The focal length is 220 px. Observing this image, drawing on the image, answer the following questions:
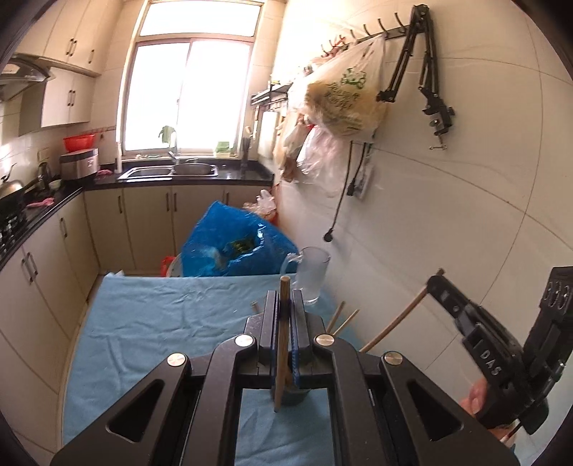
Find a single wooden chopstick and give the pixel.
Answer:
(281, 344)

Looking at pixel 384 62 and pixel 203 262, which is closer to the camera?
pixel 384 62

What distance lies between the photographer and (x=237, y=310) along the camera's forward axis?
0.548 meters

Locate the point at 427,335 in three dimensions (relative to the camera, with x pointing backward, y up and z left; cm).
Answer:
(-41.6, -23.1, -34.7)

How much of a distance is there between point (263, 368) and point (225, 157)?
6.592 ft

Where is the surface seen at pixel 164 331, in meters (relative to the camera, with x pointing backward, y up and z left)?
(-0.432, -0.214, 0.282)

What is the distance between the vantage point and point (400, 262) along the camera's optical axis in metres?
0.521

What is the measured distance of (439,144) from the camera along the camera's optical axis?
37.4 centimetres

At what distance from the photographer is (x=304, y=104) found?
545 millimetres

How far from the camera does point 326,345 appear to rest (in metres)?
0.075

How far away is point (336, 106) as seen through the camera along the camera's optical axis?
48.1 centimetres

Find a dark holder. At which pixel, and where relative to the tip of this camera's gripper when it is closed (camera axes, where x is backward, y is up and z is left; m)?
(294, 395), offset (-0.179, -0.232, -0.018)

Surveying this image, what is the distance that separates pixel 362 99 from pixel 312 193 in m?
0.541

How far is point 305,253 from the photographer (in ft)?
1.908

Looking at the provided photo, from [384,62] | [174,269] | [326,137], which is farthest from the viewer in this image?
[174,269]

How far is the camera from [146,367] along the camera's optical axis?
1.094 ft

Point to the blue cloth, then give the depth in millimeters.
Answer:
(150, 322), 439 millimeters

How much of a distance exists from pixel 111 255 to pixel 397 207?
1.873 m

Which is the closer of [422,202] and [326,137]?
[422,202]

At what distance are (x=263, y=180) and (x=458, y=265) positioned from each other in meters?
1.330
